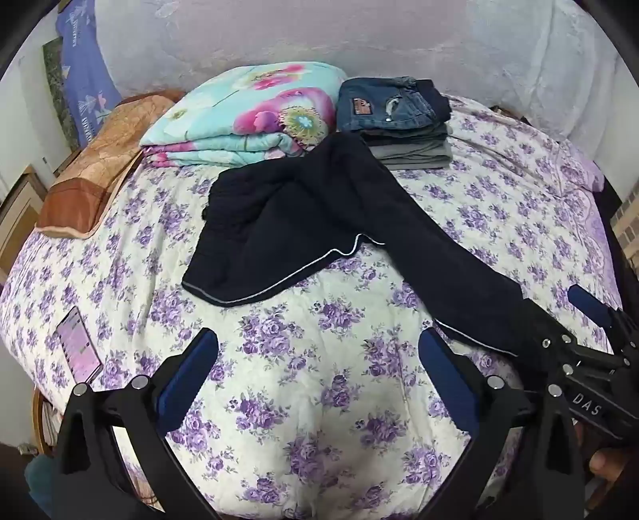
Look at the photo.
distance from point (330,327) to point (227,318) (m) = 0.131
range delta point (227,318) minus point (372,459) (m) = 0.087
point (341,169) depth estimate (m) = 0.328
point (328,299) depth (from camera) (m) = 0.321
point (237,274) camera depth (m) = 0.300
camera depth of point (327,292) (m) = 0.326
